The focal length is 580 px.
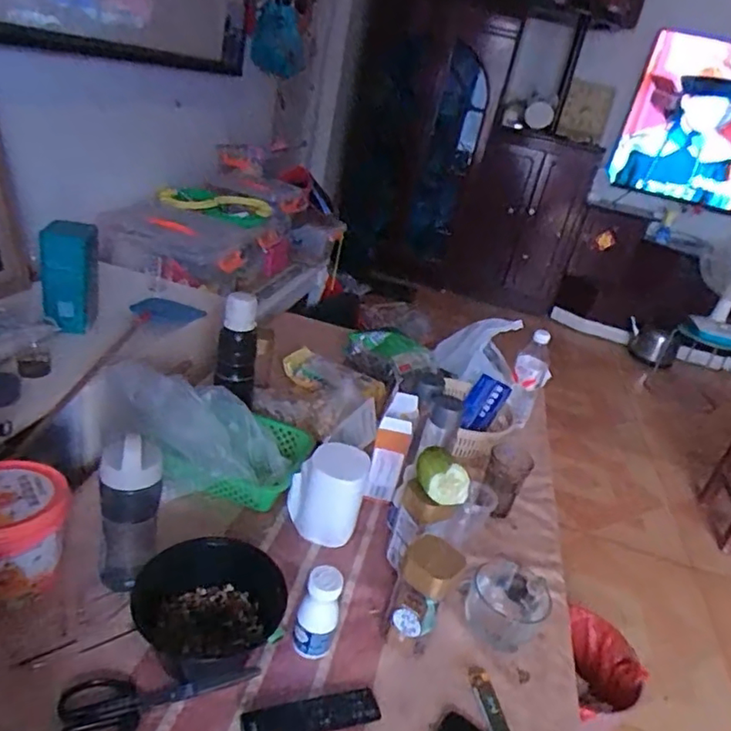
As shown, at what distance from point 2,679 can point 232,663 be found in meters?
0.225

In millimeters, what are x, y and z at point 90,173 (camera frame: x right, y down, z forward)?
(-626, -436, 1310)

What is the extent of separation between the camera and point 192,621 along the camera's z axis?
0.675 meters

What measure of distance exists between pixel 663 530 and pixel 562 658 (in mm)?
1189

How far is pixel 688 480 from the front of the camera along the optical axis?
205.9cm

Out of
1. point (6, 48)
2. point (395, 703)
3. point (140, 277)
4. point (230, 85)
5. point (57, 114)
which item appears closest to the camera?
point (395, 703)

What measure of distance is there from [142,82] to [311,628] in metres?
1.379

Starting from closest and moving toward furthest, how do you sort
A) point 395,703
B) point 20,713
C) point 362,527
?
point 20,713 → point 395,703 → point 362,527

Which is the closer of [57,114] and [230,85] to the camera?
[57,114]

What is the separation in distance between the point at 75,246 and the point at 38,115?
332 millimetres

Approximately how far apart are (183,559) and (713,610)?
1.438m

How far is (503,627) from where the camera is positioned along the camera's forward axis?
720 millimetres

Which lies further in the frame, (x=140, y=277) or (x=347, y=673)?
(x=140, y=277)

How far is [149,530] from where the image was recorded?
2.253 feet

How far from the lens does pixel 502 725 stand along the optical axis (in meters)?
0.643

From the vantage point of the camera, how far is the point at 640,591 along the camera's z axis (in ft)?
4.961

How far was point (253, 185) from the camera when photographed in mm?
1808

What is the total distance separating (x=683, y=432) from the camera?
2.444 metres

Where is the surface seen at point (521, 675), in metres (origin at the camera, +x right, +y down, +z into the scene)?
(0.195, 0.386, 0.718)

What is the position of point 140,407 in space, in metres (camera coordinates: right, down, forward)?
(-0.340, 0.064, 0.871)

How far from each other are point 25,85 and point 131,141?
36.7cm

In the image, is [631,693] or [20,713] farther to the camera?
[631,693]

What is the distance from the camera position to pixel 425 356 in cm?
130.6
